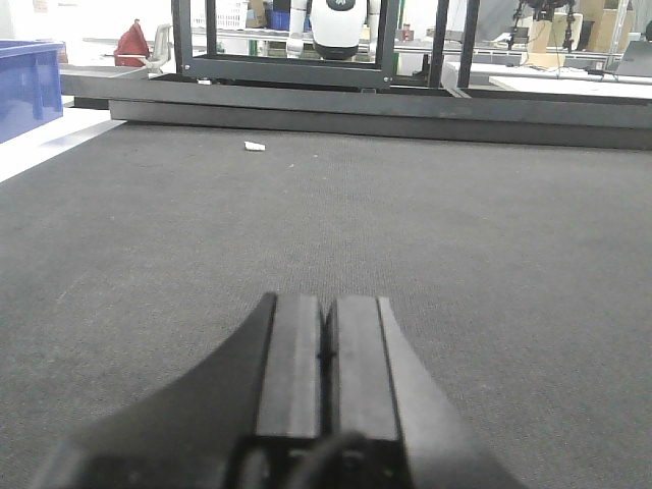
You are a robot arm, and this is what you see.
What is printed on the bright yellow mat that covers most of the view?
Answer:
The surface is dark grey, not yellow, and looks plain.
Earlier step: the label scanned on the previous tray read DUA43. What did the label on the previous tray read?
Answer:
DUA43
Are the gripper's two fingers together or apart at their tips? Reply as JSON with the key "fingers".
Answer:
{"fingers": "together"}
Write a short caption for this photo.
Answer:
Gripper over a nearly bare grey work surface
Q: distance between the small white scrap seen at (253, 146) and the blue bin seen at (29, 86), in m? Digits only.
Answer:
0.398
